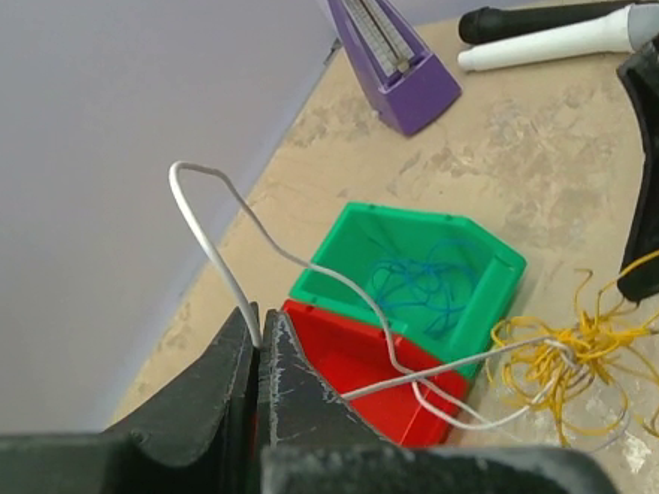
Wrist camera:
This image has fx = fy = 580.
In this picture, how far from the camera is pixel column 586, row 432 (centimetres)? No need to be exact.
The camera is 44 cm from pixel column 586, row 432.
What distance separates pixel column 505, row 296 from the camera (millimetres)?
Somewhere near 505 mm.
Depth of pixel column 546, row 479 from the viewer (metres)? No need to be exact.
Somewhere near 0.03 m.
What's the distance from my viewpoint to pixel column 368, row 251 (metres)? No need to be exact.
Pixel column 368, row 251 sits about 0.62 m away.
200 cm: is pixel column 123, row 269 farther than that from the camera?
no
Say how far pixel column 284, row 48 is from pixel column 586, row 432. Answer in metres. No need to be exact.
Around 0.73 m, point to point.
